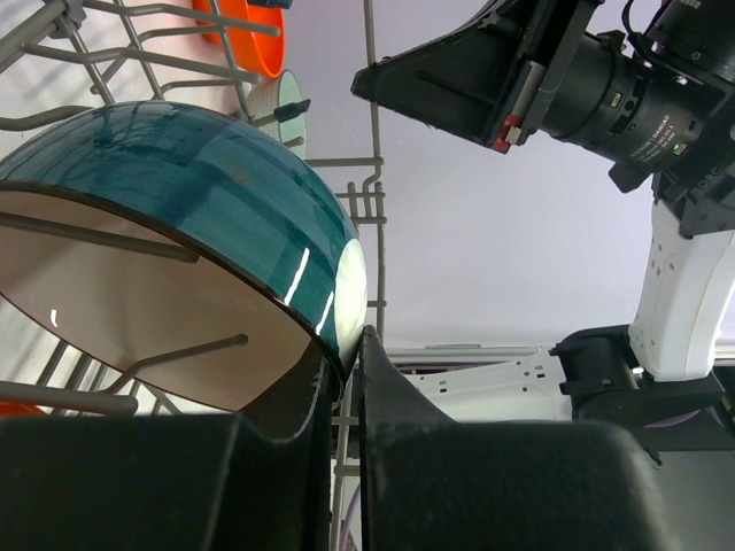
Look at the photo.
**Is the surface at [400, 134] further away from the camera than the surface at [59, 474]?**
Yes

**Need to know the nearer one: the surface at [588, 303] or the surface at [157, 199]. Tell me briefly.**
Going with the surface at [157, 199].

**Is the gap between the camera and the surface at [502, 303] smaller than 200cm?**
Yes

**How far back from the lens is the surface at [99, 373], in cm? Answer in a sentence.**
That's 23.7cm.

